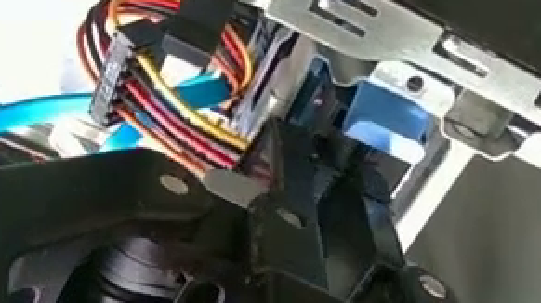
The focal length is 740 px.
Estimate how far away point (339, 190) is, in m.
0.154
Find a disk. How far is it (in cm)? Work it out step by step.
Pixel: (389, 127)
Endpoints: (350, 102), (427, 141)
Span in the image = √((427 - 350)² + (141 - 102)²) = 86 px
Real span ≈ 1.7 cm
Distance from the camera = focal length × real span / span in the image = 740 × 1.7 / 86 = 14.6 cm
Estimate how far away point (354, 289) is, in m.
0.132
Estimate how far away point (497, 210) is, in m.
0.253
